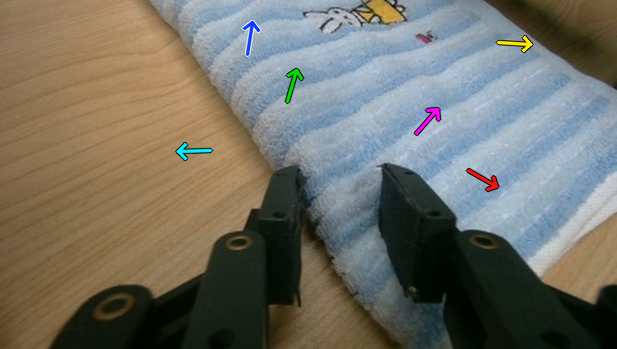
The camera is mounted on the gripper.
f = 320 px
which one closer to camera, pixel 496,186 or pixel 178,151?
pixel 496,186
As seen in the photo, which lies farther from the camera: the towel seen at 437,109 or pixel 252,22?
pixel 252,22
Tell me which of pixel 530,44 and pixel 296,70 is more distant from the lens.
pixel 530,44
